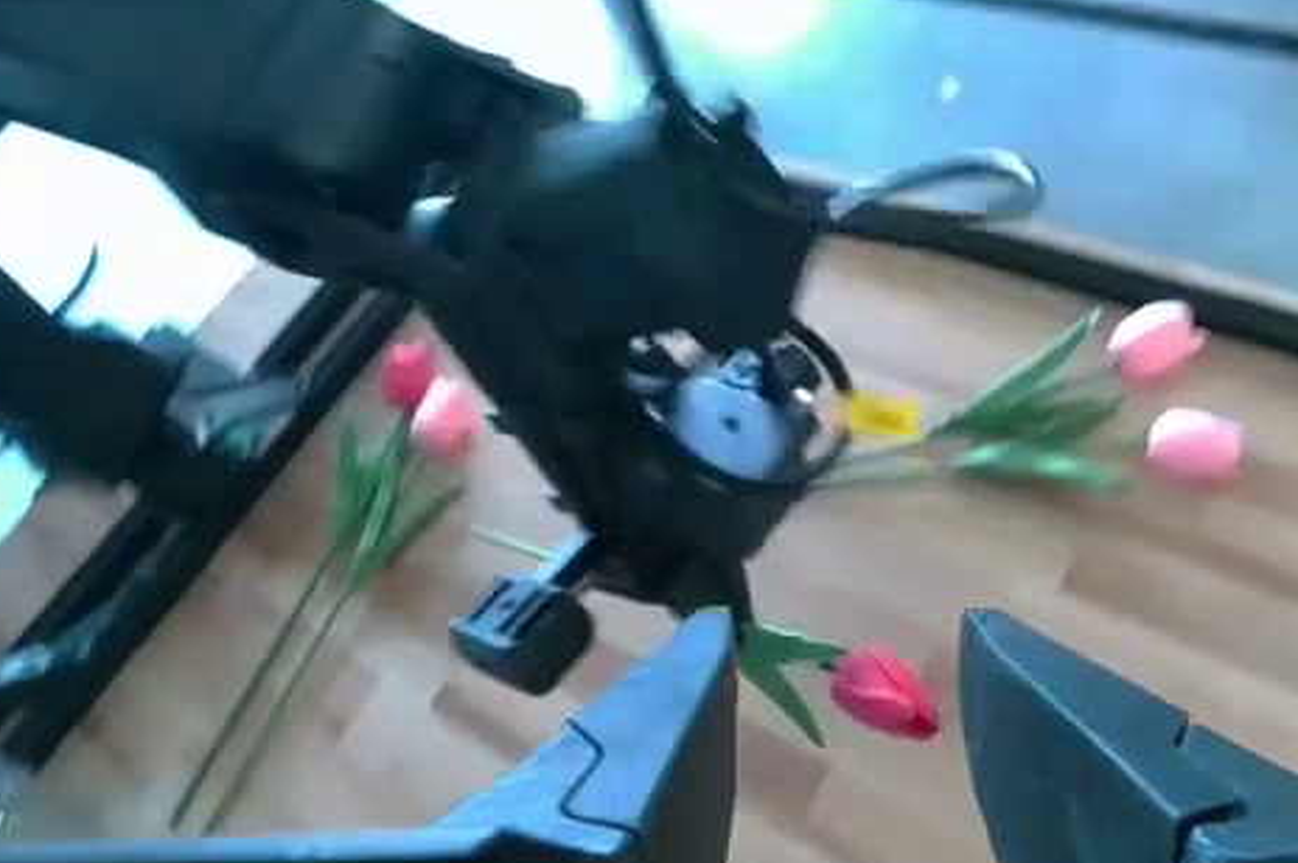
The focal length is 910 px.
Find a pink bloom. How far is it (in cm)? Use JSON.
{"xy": [1195, 438], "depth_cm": 47.6}
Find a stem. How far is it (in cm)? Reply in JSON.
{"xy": [273, 654], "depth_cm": 58.0}
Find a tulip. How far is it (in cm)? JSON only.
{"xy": [410, 365], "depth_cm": 62.5}
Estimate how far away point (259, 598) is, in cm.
60.2
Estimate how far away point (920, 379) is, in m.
0.563
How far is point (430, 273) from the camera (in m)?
0.258
